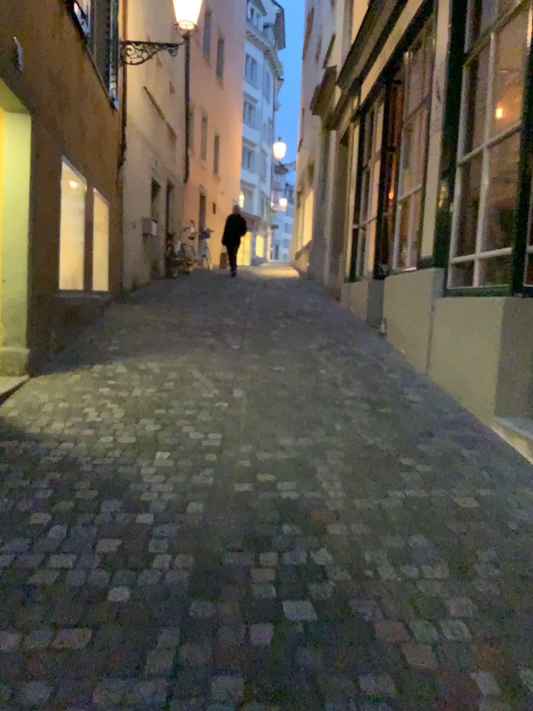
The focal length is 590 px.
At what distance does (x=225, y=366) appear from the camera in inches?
193

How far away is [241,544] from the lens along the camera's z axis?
2.20 meters

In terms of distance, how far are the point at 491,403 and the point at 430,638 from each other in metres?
2.06

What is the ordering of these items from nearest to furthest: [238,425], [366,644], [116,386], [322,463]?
[366,644]
[322,463]
[238,425]
[116,386]

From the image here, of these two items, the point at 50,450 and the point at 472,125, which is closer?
the point at 50,450

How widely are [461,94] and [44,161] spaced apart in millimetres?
3273

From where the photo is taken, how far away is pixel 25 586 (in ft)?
6.34

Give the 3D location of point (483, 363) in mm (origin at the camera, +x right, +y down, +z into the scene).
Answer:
(1340, 99, 3645)

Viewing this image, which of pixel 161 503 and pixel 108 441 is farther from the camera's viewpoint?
pixel 108 441

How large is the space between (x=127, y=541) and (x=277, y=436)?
1329 mm

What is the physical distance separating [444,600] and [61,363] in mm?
3808

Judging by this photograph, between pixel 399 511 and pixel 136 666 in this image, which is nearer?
pixel 136 666

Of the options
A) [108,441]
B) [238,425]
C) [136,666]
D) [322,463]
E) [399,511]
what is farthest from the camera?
[238,425]

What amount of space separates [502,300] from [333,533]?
193 cm

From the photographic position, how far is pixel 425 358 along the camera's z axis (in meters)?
4.71

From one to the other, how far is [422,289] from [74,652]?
13.0 ft

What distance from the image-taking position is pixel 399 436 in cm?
335

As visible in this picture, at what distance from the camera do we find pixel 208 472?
9.32 ft

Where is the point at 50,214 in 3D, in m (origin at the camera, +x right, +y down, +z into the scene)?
(-1.77, -1.10, 4.87)

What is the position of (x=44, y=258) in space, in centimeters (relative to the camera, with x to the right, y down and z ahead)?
(-180, -73, 482)

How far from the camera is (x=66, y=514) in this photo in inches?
93.3

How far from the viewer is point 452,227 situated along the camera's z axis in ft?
15.1

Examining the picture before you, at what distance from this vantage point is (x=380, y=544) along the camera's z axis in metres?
2.22
